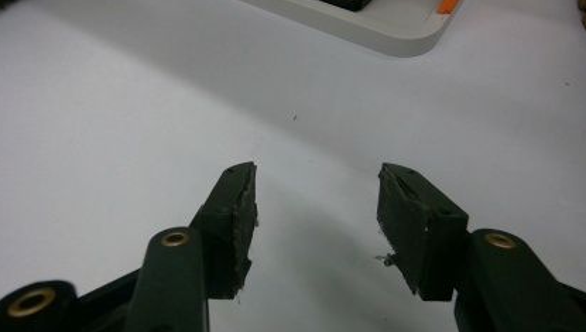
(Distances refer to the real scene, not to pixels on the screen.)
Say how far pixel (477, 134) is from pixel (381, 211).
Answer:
about 0.081 m
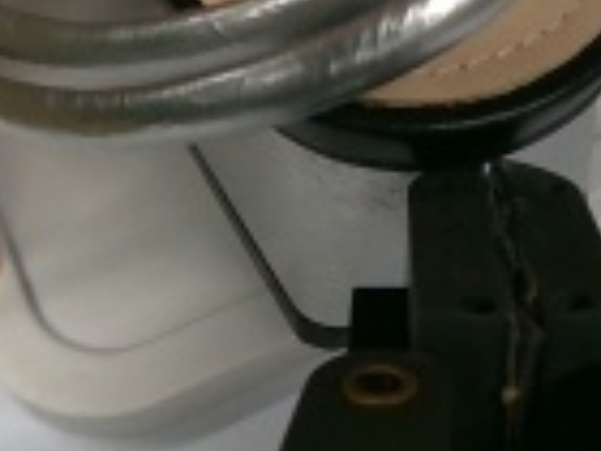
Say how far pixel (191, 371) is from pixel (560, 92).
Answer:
about 0.076 m
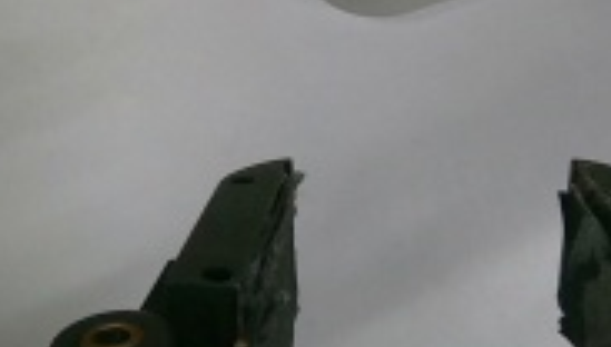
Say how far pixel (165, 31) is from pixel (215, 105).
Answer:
about 0.029 m
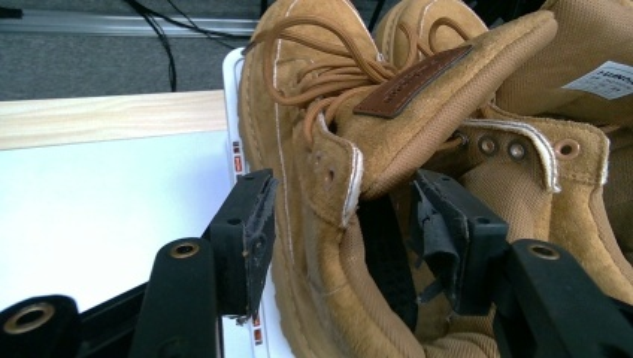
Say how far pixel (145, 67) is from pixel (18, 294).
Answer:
about 0.964 m
